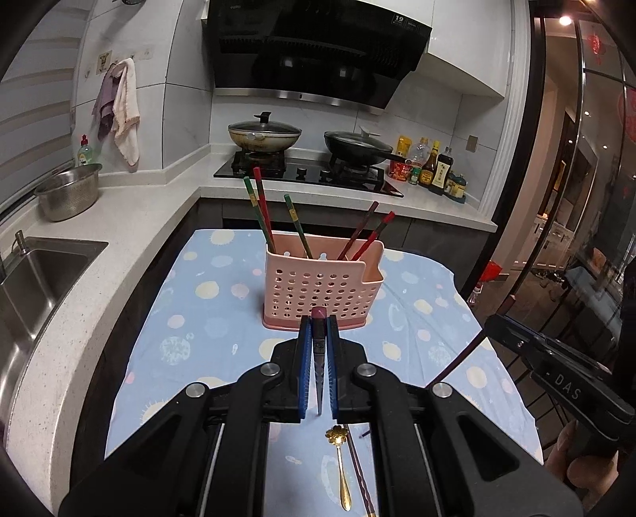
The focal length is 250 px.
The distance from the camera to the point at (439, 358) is 37.9 cm.
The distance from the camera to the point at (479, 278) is 121.0 cm.
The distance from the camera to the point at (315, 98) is 104.2 cm.
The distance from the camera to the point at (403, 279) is 57.1 cm.
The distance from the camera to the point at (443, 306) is 50.9 cm.
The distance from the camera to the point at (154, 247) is 44.2 cm.
